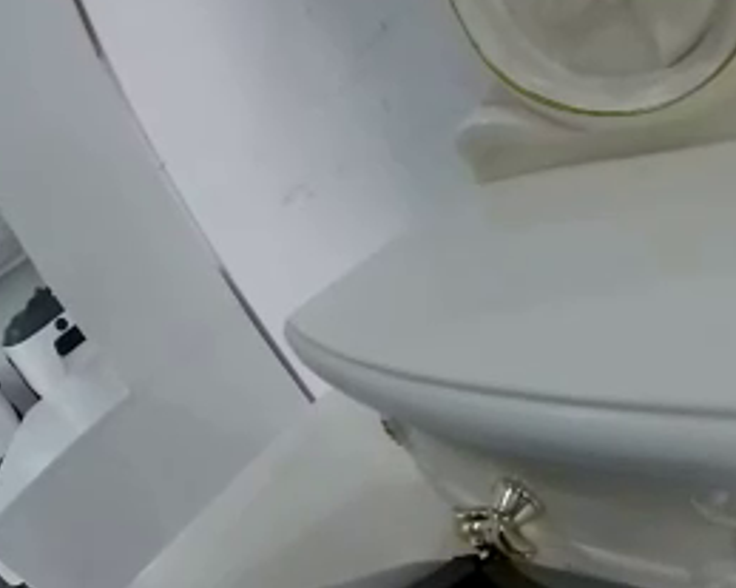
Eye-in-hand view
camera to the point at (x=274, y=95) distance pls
Maybe 15.4 inches.
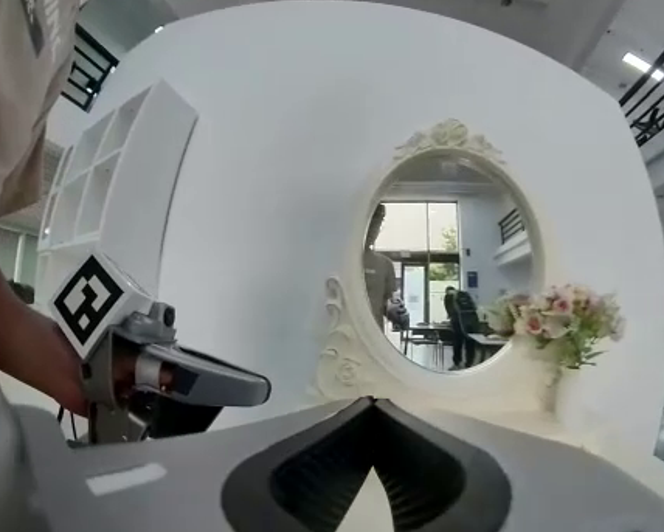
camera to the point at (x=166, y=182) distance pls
Maybe 33.1 inches.
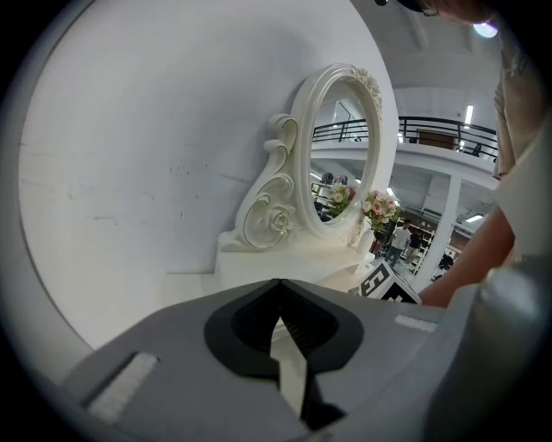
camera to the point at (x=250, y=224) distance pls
Maybe 11.1 inches.
